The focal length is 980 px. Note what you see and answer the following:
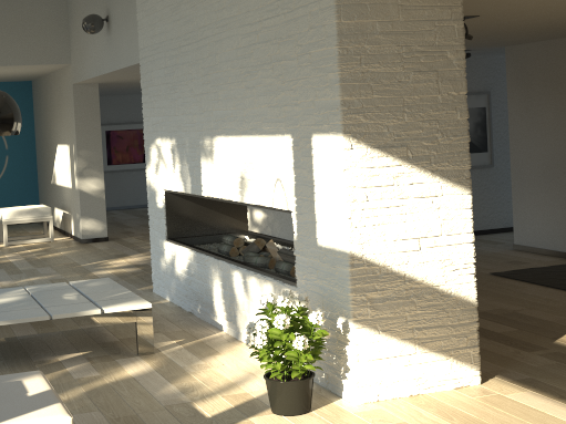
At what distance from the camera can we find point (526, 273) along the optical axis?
8149 mm

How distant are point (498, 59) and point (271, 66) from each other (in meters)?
6.06

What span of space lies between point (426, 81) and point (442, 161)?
397 millimetres

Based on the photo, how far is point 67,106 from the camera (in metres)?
12.2

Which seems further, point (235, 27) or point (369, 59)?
point (235, 27)

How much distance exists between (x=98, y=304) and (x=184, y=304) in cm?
136

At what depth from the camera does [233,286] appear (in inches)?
246

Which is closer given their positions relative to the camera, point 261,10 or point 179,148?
point 261,10

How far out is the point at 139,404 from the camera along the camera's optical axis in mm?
4900

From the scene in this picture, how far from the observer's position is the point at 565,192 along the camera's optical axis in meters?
8.87

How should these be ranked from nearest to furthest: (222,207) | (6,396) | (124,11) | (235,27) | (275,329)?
(6,396) → (275,329) → (235,27) → (222,207) → (124,11)

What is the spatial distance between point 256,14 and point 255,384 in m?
2.03

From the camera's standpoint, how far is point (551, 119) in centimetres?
894

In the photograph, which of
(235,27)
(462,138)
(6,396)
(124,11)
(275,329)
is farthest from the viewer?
(124,11)

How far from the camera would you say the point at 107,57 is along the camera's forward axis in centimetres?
982

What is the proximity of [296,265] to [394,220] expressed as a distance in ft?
2.39

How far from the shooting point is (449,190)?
4866 mm

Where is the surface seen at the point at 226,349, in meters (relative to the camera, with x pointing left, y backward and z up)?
(0.35, -6.01, -0.83)

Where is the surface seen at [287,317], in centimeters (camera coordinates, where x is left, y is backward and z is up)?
(-2, -448, -47)

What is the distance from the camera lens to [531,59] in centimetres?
912

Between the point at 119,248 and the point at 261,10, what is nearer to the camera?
the point at 261,10

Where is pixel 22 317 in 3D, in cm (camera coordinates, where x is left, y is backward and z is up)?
(152, -570, -61)

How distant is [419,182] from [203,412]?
4.97 ft
